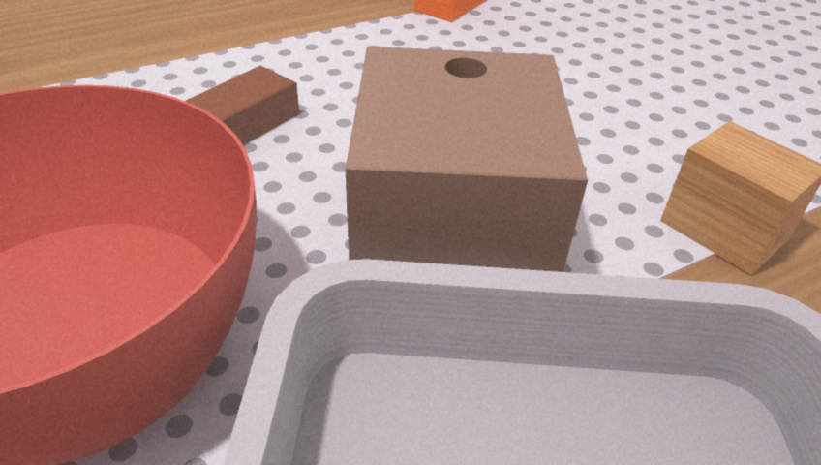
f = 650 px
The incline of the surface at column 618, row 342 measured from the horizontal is 90 deg.
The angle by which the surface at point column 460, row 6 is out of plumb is 0 deg.
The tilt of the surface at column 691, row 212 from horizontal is 90 deg.
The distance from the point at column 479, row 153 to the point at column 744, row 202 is 0.107m.
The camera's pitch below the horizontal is 42 deg.
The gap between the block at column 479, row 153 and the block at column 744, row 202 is 0.050m.
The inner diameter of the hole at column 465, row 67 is 0.017m.
